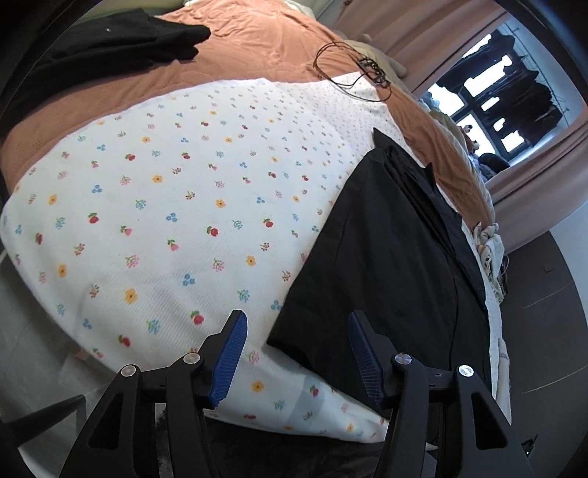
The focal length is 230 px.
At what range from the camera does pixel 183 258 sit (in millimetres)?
110

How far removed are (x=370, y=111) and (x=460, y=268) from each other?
53.5 centimetres

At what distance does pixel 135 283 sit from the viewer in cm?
9.0

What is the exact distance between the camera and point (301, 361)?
0.121m

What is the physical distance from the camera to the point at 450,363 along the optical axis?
0.705ft

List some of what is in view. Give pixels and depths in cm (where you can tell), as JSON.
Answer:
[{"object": "large black garment", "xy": [390, 265], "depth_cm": 21.2}, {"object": "folded black garment", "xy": [110, 40]}, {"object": "flowered bed sheet", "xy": [165, 221], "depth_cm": 11.2}, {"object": "orange blanket", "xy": [228, 55]}, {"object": "black cable", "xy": [353, 70]}]

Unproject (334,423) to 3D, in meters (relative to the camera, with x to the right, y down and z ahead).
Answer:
(0.026, 0.112, 0.118)

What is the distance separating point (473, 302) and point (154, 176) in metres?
0.609

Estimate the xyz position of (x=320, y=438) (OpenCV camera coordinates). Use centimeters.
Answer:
(1.8, 13.2, 12.3)

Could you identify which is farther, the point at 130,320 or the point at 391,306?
the point at 391,306

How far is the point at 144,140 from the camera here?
12.1 cm

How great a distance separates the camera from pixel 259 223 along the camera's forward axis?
0.506ft

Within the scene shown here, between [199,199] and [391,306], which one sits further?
[391,306]

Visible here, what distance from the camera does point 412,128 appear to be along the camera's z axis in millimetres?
652

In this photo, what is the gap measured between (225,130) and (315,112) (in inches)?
8.69

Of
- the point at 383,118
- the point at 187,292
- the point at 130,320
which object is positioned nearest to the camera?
the point at 130,320

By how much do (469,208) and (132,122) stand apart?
114.4 centimetres

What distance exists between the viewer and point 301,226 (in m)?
0.179
